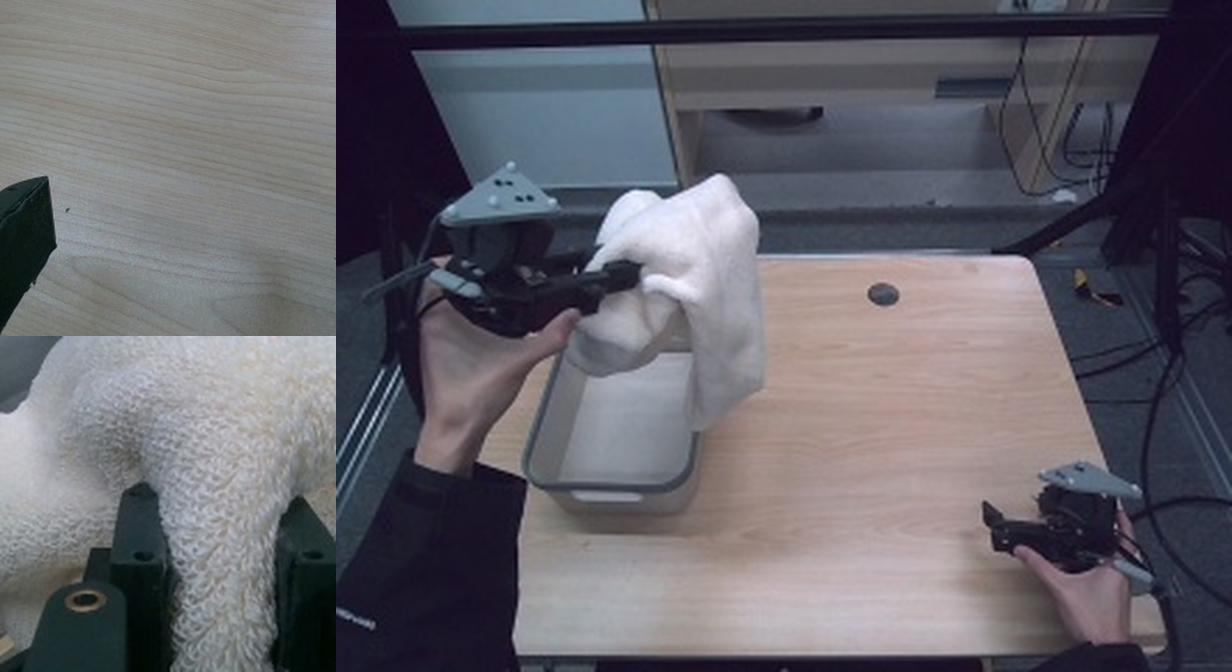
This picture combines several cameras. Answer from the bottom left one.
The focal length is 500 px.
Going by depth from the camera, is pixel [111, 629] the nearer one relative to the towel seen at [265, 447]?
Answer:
Yes
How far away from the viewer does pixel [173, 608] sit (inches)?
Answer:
I'd say 3.4 in.
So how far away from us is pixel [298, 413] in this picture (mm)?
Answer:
About 92 mm from the camera.
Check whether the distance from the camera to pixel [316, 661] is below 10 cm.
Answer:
Yes
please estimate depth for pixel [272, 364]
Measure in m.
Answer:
Looks like 0.094 m.
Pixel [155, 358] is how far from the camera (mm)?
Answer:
Pixel [155, 358] sits about 100 mm away.
